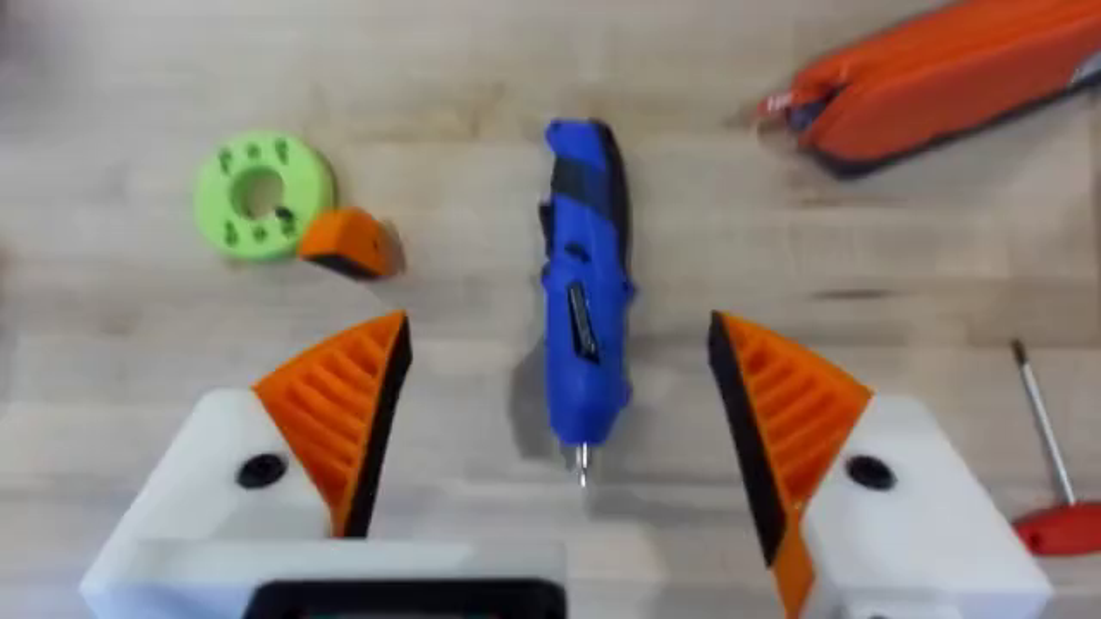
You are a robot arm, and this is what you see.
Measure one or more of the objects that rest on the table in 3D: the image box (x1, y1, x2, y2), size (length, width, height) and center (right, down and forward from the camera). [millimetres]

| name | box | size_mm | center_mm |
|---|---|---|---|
| orange plastic block | [298, 208, 399, 280] | [36, 27, 87] | [-118, -39, 377] |

